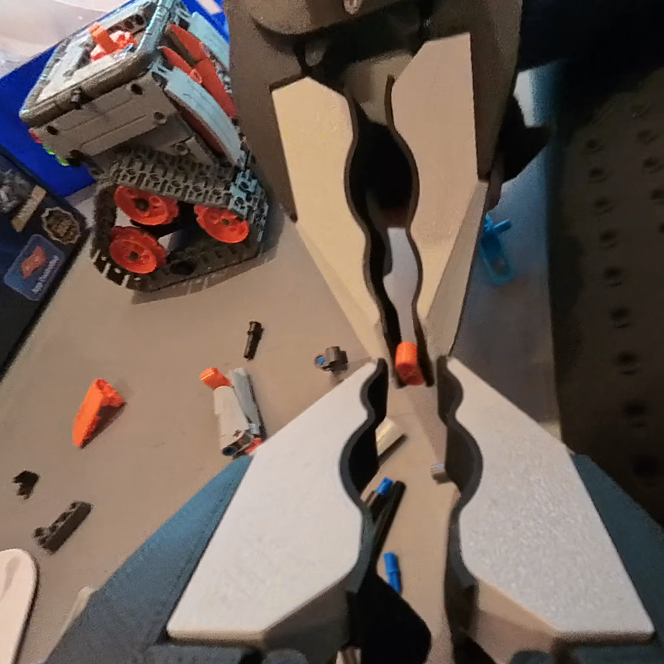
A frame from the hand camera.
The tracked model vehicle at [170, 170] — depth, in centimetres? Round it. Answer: 34 centimetres.
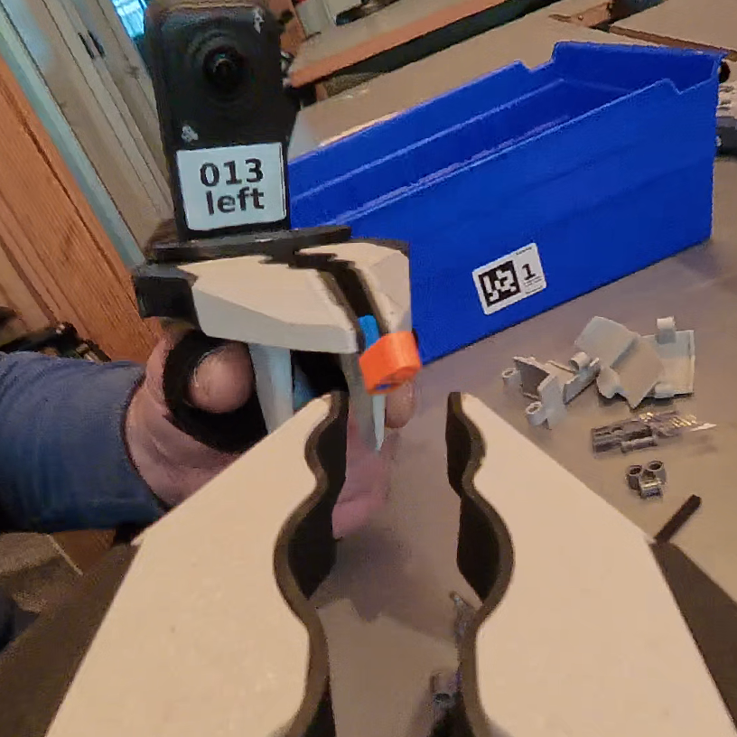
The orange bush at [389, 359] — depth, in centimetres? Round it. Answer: 15 centimetres.
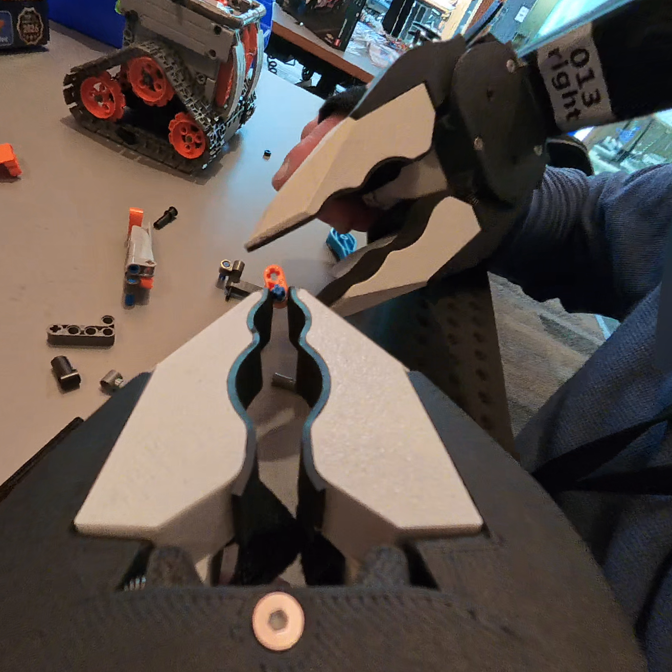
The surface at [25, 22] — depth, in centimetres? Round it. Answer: 35 centimetres.
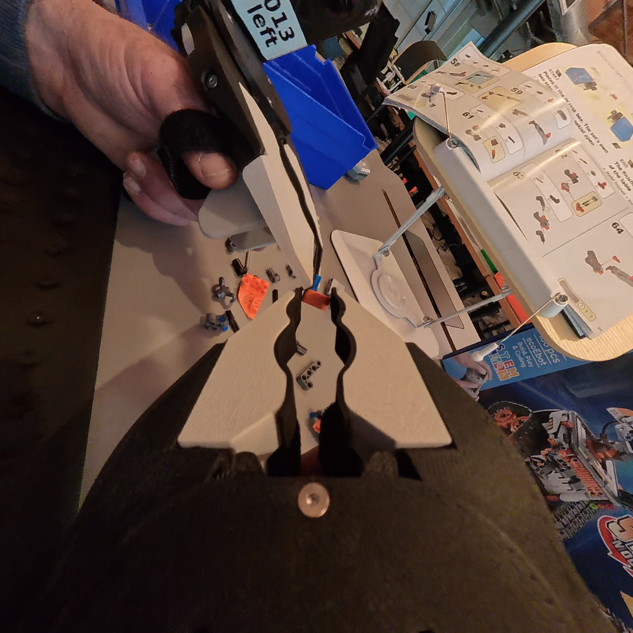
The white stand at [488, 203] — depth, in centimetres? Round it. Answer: 27 centimetres.
